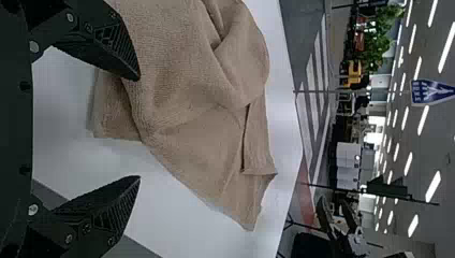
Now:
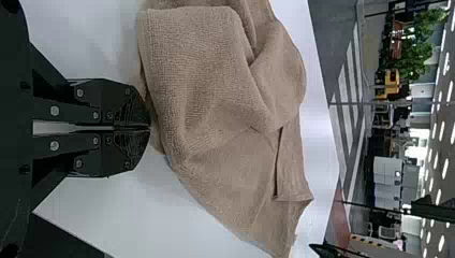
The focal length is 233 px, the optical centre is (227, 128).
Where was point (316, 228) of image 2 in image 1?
[280, 203]
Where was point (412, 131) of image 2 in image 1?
[371, 119]
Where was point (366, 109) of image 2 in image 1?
[331, 97]
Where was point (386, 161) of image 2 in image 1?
[348, 146]
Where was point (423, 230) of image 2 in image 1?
[376, 207]
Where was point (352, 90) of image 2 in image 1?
[319, 79]
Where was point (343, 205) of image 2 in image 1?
[309, 188]
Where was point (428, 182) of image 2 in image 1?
[382, 164]
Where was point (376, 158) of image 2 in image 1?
[338, 143]
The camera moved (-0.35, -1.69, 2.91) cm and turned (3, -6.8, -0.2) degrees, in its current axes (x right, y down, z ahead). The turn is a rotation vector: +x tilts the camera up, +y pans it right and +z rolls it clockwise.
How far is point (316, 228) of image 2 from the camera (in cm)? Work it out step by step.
In image 1: (280, 203)
Lens distortion: small
With the camera's turn undone = (280, 203) rotated by (-3, 6.8, 0.2) degrees = (311, 220)
Shift in y = 220 - 228 = -8 px, too small to triangulate
Depth: about 68.4 cm
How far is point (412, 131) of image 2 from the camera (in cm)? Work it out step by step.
In image 1: (371, 119)
Lens distortion: small
With the camera's turn undone = (371, 119) rotated by (-3, 6.8, 0.2) degrees = (412, 132)
Shift in y = 132 - 131 = 1 px, too small to triangulate
Depth: about 860.5 cm
